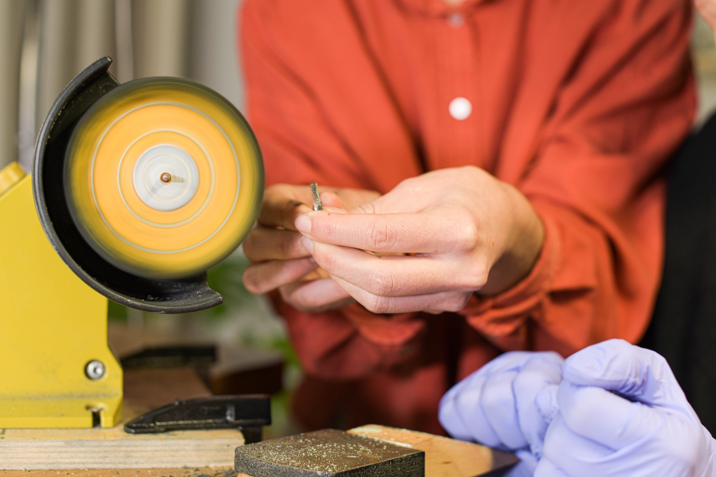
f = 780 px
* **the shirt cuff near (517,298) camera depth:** 0.571 m.
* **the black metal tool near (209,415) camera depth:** 0.488 m.
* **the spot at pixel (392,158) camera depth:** 0.688 m.
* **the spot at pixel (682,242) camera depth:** 0.654 m.
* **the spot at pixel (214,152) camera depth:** 0.432 m.
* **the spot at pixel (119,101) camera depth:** 0.418 m.
